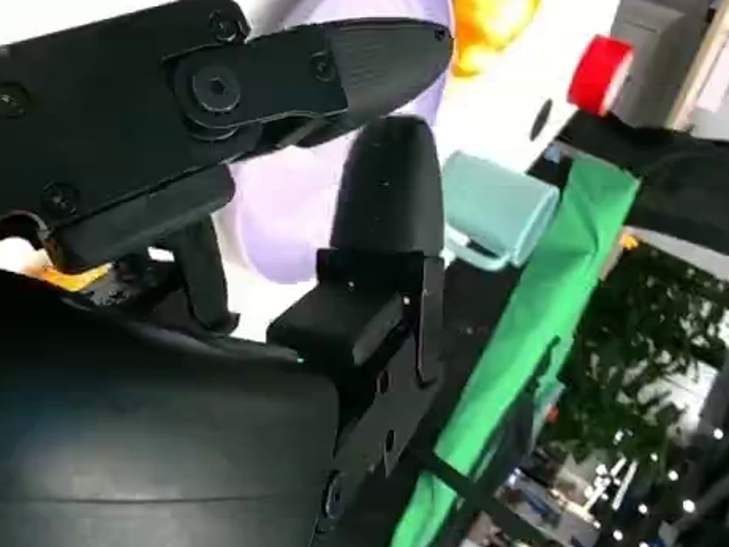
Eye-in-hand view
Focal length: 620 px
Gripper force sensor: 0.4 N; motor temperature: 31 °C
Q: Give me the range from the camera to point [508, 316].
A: 103.7 cm or so.
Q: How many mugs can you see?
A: I can see one mug.
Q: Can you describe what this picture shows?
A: A black robotic gripper is in front of a white surface holding a pale purple object, something shiny and orange, a light teal mug and a red round object, with green fabric and a cluttered room beyond.
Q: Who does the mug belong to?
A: I can't tell who owns it from the photo.
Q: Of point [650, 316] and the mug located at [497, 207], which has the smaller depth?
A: The mug located at [497, 207] sits closer.
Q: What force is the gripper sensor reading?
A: 0.4 N
